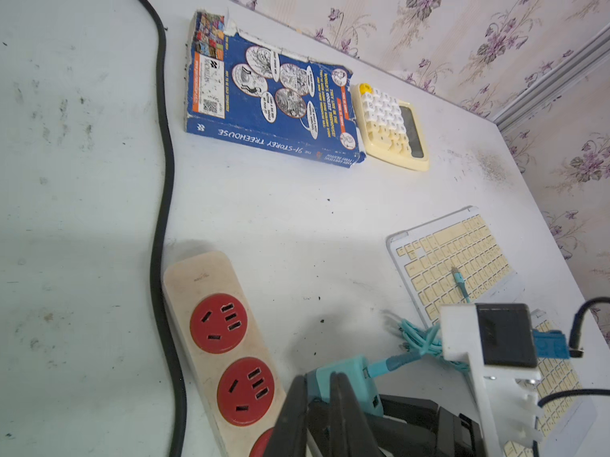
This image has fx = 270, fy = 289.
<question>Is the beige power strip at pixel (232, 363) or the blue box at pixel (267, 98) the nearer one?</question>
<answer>the beige power strip</answer>
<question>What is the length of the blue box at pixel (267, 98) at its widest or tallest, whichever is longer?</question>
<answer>19.2 centimeters.</answer>
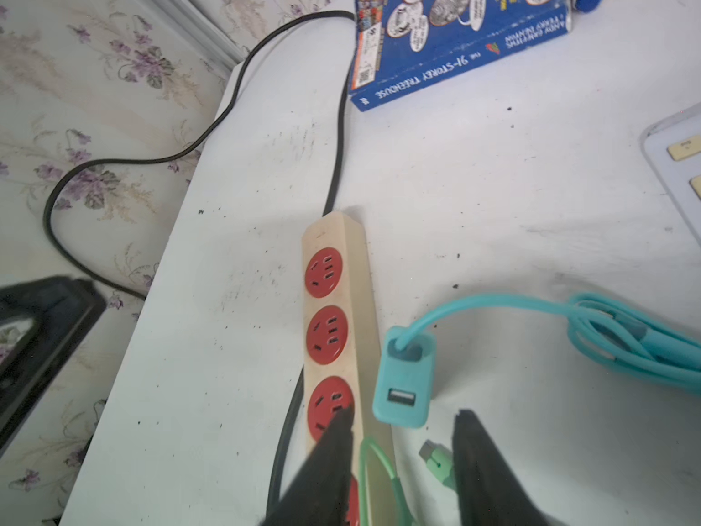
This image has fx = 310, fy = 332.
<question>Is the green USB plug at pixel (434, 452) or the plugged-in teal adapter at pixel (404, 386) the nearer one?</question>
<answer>the plugged-in teal adapter</answer>
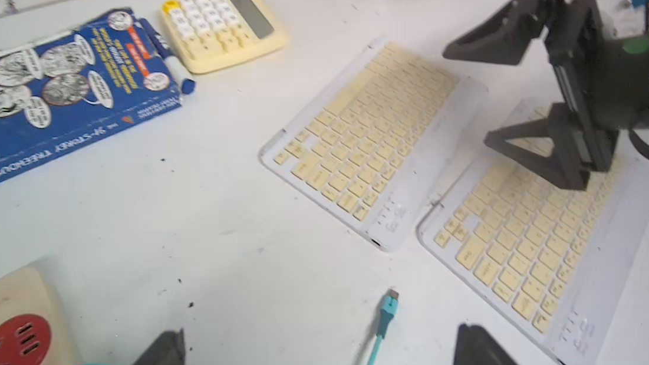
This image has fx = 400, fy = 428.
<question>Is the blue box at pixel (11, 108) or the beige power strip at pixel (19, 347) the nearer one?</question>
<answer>the beige power strip</answer>
